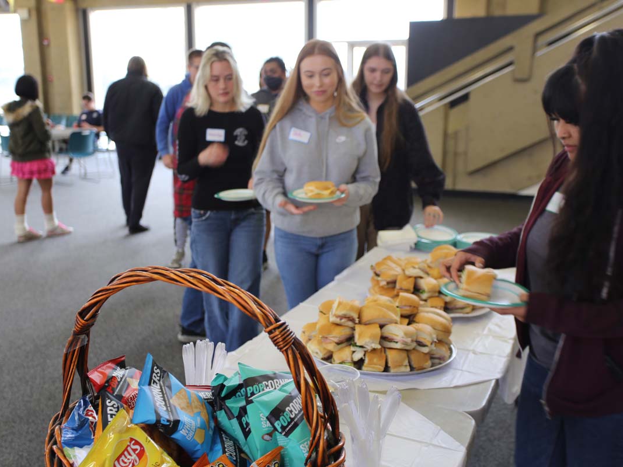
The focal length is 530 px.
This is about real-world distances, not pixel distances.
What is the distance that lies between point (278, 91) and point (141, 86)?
139 cm

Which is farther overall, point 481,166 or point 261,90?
point 481,166

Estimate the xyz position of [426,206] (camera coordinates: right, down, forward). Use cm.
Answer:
(51, -12, 235)

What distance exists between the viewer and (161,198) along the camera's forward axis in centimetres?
685

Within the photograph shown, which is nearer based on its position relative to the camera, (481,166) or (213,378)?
(213,378)

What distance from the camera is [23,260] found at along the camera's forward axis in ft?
13.9

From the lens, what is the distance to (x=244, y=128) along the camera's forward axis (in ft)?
7.33

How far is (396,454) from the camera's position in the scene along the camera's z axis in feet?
3.14

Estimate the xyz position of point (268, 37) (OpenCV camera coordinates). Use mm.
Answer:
(-785, -3608, 9807)

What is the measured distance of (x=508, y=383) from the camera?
1759 millimetres

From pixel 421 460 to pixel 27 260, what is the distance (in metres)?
4.12

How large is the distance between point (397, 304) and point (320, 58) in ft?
3.09

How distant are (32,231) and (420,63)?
201 inches

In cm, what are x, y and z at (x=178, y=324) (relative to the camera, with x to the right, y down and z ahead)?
(-77, 53, 306)

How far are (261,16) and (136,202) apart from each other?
6086mm

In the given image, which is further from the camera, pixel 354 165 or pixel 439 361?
pixel 354 165

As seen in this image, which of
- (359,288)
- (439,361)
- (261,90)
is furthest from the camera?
(261,90)

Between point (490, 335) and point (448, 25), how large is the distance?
630cm

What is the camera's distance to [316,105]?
6.34 ft

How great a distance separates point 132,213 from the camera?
5035 millimetres

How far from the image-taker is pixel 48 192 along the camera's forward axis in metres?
4.78

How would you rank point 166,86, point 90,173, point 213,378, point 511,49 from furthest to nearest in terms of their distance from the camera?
point 166,86
point 90,173
point 511,49
point 213,378

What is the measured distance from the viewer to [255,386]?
2.58 feet
